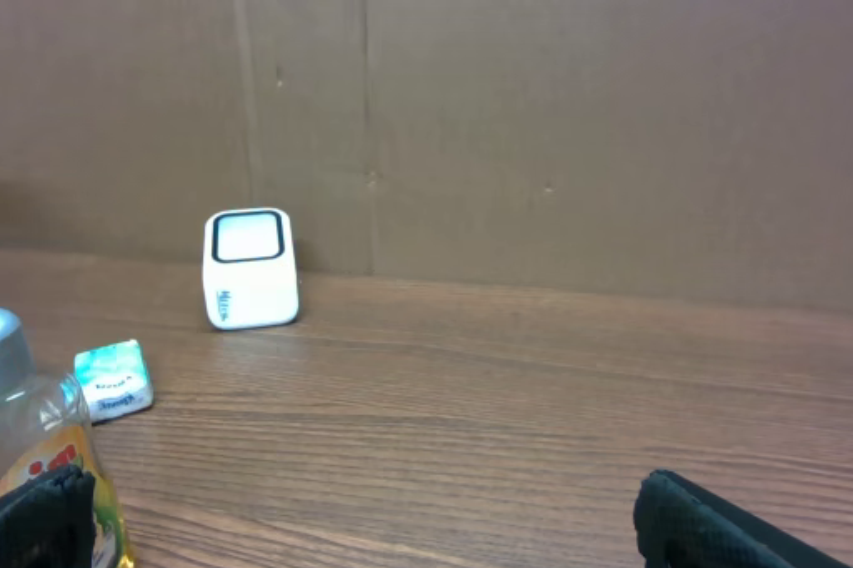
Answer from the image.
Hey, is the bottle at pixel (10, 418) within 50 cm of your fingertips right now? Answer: yes
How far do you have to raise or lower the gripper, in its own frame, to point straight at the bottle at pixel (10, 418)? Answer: 6.3 cm down
